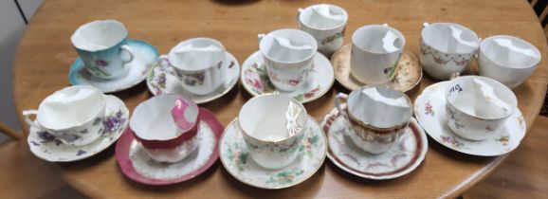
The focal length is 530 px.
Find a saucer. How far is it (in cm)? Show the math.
Pixel: (455, 142)
Edge pixels: (414, 108), (518, 145)
Apparent size = √((518 - 414)² + (145 - 108)²) = 110 px
Actual size ≈ 14.7 cm
Distance from the camera = focal length × actual size / apparent size = 530 × 14.7 / 110 = 70.8 cm
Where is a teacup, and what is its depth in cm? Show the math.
Pixel: (71, 115)
Edge pixels: (25, 119), (104, 111)
Apparent size = √((104 - 25)² + (119 - 111)²) = 79 px
Actual size ≈ 11.0 cm
Distance from the camera = focal length × actual size / apparent size = 530 × 11.0 / 79 = 73.8 cm
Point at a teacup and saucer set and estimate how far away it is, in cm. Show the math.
Pixel: (471, 116)
Edge pixels: (415, 101), (525, 129)
Apparent size = √((525 - 415)² + (129 - 101)²) = 114 px
Actual size ≈ 15.2 cm
Distance from the camera = focal length × actual size / apparent size = 530 × 15.2 / 114 = 70.7 cm
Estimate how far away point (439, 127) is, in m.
0.723
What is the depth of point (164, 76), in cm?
81.5
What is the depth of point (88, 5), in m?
0.991
